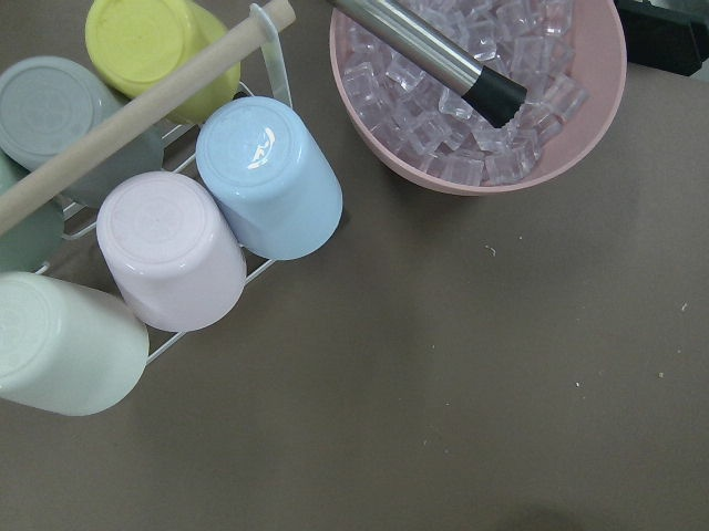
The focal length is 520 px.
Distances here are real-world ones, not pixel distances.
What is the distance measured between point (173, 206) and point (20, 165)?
0.086m

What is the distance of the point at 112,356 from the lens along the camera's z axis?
0.907ft

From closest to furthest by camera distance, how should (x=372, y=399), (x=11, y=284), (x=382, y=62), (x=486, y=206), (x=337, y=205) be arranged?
(x=11, y=284)
(x=337, y=205)
(x=382, y=62)
(x=372, y=399)
(x=486, y=206)

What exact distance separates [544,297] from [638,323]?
0.265 ft

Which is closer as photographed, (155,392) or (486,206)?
(155,392)

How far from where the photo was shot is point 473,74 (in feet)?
1.105

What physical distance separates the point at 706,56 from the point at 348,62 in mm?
319

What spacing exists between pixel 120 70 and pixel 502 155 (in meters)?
0.256

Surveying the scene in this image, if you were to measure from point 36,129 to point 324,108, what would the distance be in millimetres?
228

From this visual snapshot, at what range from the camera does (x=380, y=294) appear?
409 millimetres

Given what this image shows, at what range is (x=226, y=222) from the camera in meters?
0.274

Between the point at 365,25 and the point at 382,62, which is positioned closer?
the point at 365,25

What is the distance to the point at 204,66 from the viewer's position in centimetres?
24.4

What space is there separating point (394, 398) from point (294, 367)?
82 millimetres

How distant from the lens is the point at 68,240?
400 millimetres

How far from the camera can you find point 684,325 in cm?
42.2

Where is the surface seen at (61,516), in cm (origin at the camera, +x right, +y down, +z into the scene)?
(-21.4, 18.1, 37.4)

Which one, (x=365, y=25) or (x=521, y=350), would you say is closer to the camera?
(x=365, y=25)

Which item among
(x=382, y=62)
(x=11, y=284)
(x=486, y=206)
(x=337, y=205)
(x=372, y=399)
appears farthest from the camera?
(x=486, y=206)

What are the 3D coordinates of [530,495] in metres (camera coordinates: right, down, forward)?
(0.135, 0.175, 0.397)

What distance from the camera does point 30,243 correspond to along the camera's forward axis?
0.967 ft

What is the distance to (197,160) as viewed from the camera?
256 mm

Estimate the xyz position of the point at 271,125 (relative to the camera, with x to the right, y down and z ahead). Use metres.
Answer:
(-0.041, -0.071, 0.256)
